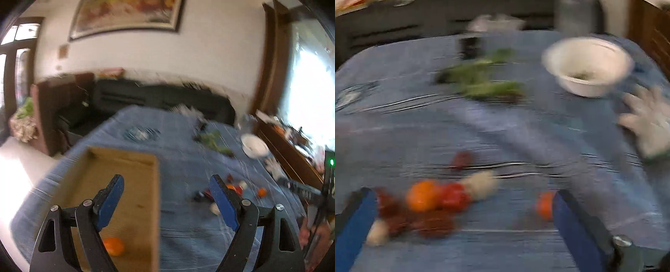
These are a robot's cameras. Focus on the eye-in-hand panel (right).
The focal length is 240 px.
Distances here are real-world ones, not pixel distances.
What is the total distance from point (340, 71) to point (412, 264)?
61.8 centimetres

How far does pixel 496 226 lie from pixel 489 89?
0.237 m

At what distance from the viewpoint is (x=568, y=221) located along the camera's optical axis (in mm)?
96

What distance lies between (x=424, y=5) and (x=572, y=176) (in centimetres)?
134.2

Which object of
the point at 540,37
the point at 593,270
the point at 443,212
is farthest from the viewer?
the point at 540,37

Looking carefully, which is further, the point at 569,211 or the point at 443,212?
the point at 443,212

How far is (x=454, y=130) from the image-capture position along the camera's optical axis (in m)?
0.328

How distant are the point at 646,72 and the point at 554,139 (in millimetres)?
302

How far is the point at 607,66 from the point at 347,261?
454 millimetres

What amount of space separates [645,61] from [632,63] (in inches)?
1.85

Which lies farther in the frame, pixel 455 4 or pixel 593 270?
pixel 455 4

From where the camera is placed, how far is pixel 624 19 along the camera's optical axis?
1.283m

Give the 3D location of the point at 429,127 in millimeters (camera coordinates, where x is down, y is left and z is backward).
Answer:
(-12, 105, -334)

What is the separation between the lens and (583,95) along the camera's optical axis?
14.66 inches

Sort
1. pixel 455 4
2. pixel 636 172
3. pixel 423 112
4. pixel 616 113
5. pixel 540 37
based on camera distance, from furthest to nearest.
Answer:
pixel 455 4
pixel 540 37
pixel 423 112
pixel 616 113
pixel 636 172

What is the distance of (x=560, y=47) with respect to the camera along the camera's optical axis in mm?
412

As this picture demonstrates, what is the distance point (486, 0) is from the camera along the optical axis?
3.814 ft

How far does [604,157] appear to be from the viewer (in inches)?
10.72

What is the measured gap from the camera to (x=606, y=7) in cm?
126.0

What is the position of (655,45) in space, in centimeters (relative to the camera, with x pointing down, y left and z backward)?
(-38.2, -70.1, -84.3)

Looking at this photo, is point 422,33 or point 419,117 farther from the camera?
point 422,33

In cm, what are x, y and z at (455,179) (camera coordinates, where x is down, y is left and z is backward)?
(5.2, 5.5, -27.5)

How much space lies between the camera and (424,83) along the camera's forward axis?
455 mm
